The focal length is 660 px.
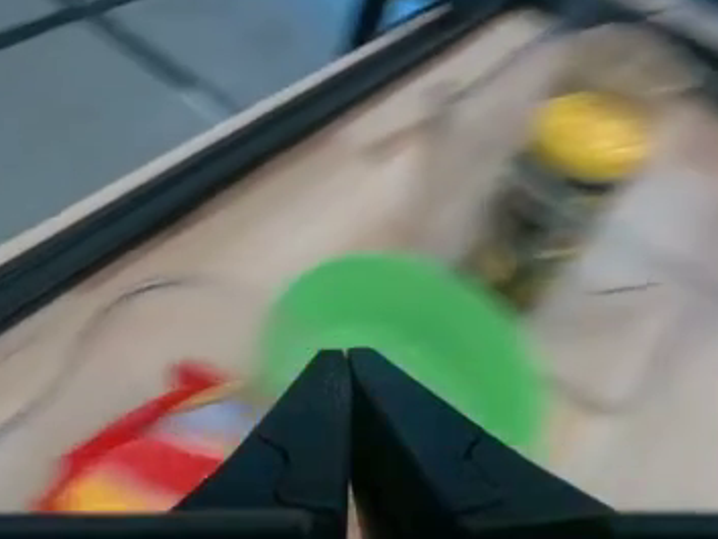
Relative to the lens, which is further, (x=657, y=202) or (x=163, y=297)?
(x=657, y=202)

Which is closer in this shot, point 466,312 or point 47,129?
point 466,312

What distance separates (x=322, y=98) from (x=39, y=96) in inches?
61.22

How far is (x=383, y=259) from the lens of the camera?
0.310 m

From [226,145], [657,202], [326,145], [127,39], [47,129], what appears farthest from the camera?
[127,39]

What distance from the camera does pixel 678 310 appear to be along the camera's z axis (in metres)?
0.403

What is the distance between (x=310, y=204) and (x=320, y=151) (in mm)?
52

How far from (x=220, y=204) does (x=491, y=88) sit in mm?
256

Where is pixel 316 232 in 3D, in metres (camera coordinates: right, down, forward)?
(-0.025, -0.021, 0.376)

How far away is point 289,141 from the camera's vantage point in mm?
416

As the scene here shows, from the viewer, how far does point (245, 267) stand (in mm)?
347

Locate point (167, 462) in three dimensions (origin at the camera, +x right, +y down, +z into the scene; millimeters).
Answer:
(-53, 54, 179)

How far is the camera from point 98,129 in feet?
5.474

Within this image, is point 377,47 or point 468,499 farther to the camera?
point 377,47

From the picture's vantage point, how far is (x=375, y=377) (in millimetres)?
93

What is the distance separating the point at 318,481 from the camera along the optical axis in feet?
0.208

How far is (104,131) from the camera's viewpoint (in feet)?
5.473

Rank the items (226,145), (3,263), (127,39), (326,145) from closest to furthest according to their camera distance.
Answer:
(3,263)
(226,145)
(326,145)
(127,39)

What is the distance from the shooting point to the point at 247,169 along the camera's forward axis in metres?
0.392

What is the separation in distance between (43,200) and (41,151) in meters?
0.178

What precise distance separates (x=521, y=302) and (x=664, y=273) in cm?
11.8

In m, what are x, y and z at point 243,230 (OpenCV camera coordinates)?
(-0.066, -0.022, 0.364)
